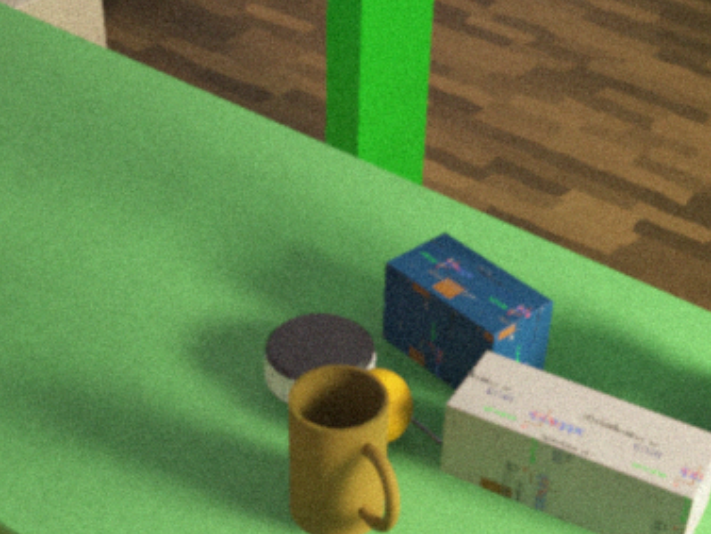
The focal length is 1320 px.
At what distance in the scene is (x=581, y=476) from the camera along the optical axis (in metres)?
0.90

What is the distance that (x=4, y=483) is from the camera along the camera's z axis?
95.5 centimetres

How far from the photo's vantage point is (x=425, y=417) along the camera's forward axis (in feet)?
3.33

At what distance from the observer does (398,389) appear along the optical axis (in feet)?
3.17

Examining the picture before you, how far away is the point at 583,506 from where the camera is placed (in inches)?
35.95

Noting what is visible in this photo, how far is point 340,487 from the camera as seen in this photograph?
34.78 inches

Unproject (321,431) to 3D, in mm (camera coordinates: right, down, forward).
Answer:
(-22, 106, 855)

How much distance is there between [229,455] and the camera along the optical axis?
3.216ft

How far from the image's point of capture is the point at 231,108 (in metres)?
1.38

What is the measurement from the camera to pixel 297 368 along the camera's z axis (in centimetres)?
100.6
